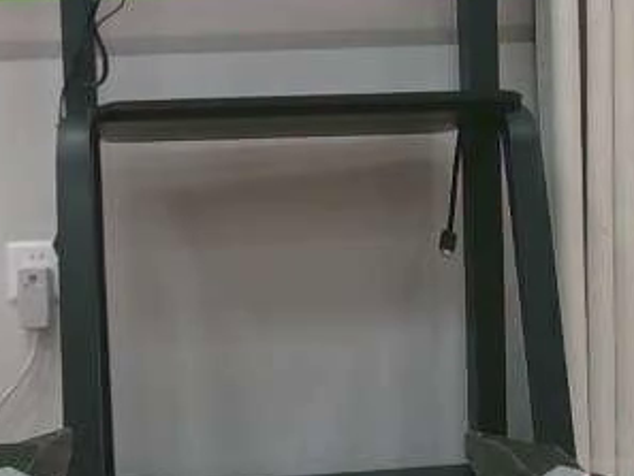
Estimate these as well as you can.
Estimate the distance between the camera and the spot at pixel (212, 154). In inches, please. Reply in plain English.
Answer:
Its depth is about 46.4 inches.
What distance separates the spot at pixel (383, 161) from the camera? In inches, please. Reply in plain English.
Answer:
It's 48.0 inches away.
Identify whichever of the spot at pixel (82, 28) and the spot at pixel (280, 62) lies farther from the camera. Reply in plain English.
Answer:
The spot at pixel (280, 62) sits farther back.
Compute the depth of the spot at pixel (494, 310) in camera coordinates. In inches, please. Reply in plain English.
Answer:
It's roughly 44.4 inches from the lens.
how far away is the spot at pixel (460, 227) from the camera in this shot
In inches, please. Reply in plain English.
Answer:
Around 48.1 inches.
Compute the depth of the spot at pixel (430, 71) in camera coordinates. In inches, please. Reply in plain English.
Answer:
48.2 inches.
how far is it the spot at pixel (82, 28) to the spot at pixel (494, 310)
In inches, please. Reply in plain English.
Answer:
Looks like 25.3 inches.
